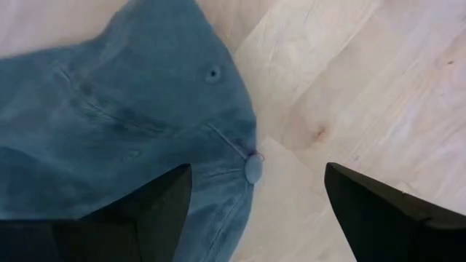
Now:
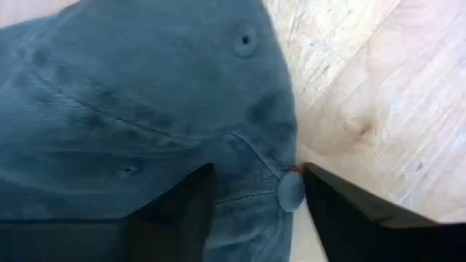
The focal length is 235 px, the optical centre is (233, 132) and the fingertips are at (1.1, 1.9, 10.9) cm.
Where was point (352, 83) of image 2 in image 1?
[313, 99]
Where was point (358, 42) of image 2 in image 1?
[317, 72]
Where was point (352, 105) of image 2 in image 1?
[312, 114]
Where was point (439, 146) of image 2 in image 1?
[369, 145]
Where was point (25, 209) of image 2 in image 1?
[61, 187]
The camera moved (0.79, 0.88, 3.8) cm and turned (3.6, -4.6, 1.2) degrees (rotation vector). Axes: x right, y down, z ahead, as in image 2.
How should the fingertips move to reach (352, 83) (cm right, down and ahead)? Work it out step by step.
In image 1: (313, 99)
Lens distortion: small
Corrected for the turn = (313, 99) rotated by (-3.6, 4.6, -1.2) degrees = (333, 111)
Parallax in y = 111 - 83 = 28 px
Pixels from centre = 111 - 132 = -21 px
Depth = (focal length * move down - pixels from centre * move ahead) / parallax = (235 * 0.88 - (-21) * 3.8) / 28 = (206.8 - (-79.8)) / 28 = 286.6 / 28 = 10.2 cm
Right of the camera = (x - centre x) * depth / focal length = (352 - 233) * 10.2 / 235 = 5.2 cm
Down from the camera = (y - centre y) * depth / focal length = (83 - 132) * 10.2 / 235 = -2.1 cm
From the fingertips = (right, down, depth) - fingertips = (5.2, -2.1, 10.2) - (1.1, 1.9, 10.9) = (4.1, -4.0, -0.7) cm
Is that point where the fingertips would close? no
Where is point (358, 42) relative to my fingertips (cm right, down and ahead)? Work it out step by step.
In image 1: (317, 72)
Lens distortion: small
Corrected for the turn = (317, 72) rotated by (-3.6, 4.6, -1.2) degrees = (336, 84)
Parallax in y = 84 - 42 = 42 px
Pixels from centre = 84 - 132 = -48 px
Depth = (focal length * move down - pixels from centre * move ahead) / parallax = (235 * 0.88 - (-48) * 3.8) / 42 = (206.8 - (-182.4)) / 42 = 389.2 / 42 = 9.3 cm
Right of the camera = (x - centre x) * depth / focal length = (358 - 233) * 9.3 / 235 = 4.9 cm
Down from the camera = (y - centre y) * depth / focal length = (42 - 132) * 9.3 / 235 = -3.6 cm
From the fingertips = (right, down, depth) - fingertips = (4.9, -3.6, 9.3) - (1.1, 1.9, 10.9) = (3.8, -5.5, -1.6) cm
Is that point where the fingertips would close? no
